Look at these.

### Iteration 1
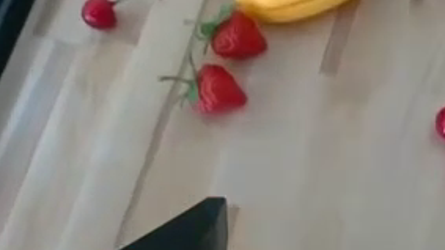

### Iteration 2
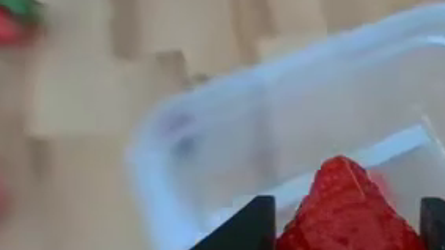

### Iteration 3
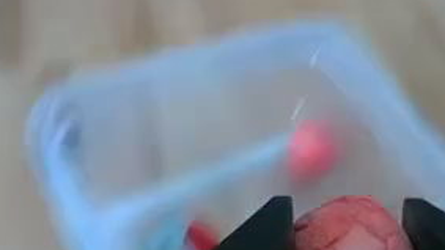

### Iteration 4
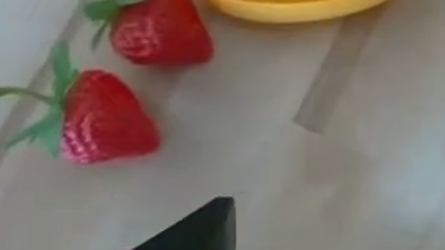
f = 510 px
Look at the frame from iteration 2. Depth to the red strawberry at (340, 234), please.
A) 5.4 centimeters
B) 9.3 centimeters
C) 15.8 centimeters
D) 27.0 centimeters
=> B
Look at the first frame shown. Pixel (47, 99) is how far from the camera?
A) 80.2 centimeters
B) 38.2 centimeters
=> B
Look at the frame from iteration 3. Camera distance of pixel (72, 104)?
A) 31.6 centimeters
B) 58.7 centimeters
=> A
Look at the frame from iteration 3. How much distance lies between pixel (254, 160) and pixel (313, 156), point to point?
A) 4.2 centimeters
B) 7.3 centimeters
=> A
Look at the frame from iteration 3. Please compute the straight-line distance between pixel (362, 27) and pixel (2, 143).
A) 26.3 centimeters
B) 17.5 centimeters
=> A
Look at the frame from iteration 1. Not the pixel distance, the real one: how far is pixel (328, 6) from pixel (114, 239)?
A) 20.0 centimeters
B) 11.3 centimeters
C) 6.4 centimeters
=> A
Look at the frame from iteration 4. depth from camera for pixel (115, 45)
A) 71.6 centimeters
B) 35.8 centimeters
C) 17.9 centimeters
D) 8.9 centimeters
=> C
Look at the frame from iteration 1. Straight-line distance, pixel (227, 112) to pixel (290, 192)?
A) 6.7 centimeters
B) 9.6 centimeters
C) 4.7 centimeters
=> A
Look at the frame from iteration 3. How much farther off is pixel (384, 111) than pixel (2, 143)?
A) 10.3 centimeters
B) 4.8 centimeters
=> B
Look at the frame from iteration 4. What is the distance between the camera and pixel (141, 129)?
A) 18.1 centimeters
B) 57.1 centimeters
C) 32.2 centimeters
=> A
